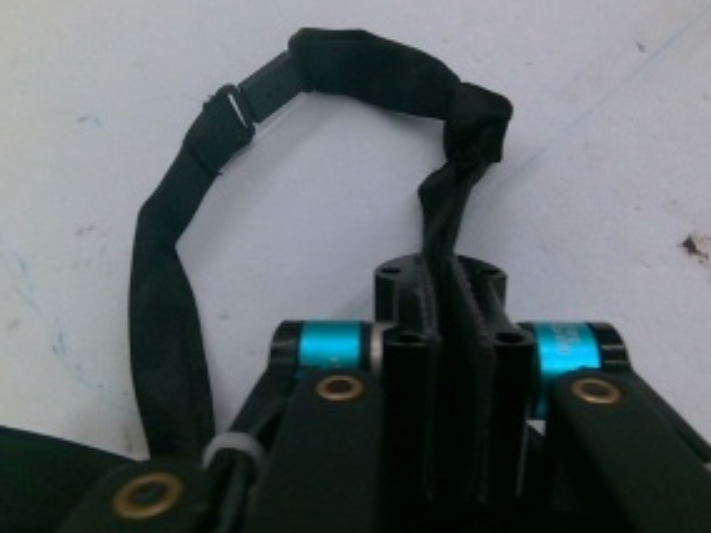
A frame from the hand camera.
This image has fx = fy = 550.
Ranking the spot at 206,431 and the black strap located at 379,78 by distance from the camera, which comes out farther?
The black strap located at 379,78.
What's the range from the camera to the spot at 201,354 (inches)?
About 4.6 in.
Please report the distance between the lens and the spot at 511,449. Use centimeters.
About 7.6 cm.
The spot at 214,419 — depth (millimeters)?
About 98 mm.
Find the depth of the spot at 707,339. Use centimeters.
About 10.6 cm.
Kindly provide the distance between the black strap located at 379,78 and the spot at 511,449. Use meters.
About 0.096 m.
